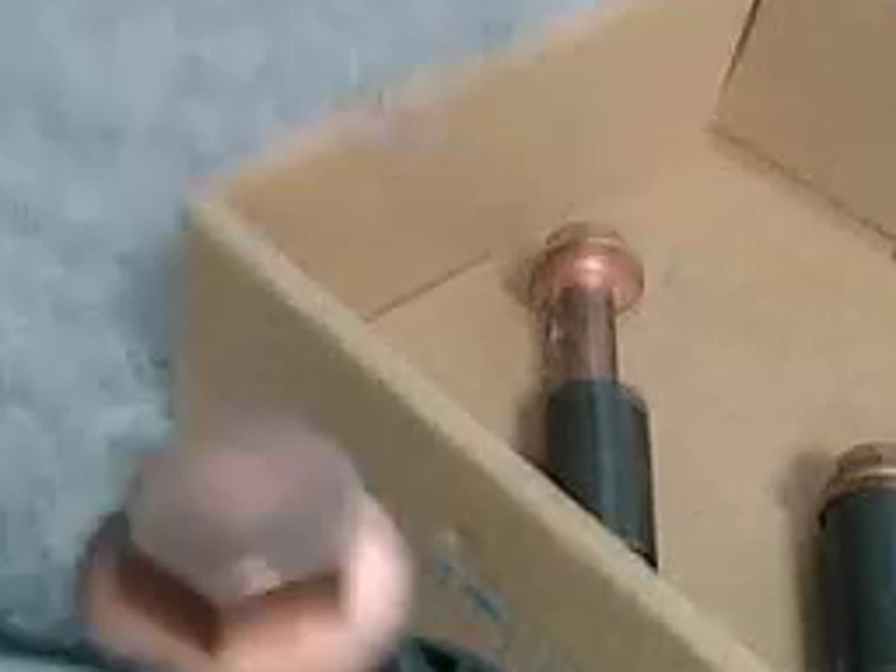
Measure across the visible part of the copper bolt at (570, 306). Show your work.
Physical size ≈ 1.8 cm
Edges: (533, 306), (631, 306)
Apparent size = 631 - 533 = 98 px
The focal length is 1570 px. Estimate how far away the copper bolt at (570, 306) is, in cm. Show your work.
Distance = focal length × physical size / apparent size = 1570 × 1.8 / 98 = 28.8 cm
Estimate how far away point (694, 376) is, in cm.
28.6
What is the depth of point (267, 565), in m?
0.096
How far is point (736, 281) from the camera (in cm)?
30.7
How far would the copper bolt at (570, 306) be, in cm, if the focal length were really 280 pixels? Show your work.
Distance = focal length × physical size / apparent size = 280 × 1.8 / 98 = 5.1 cm
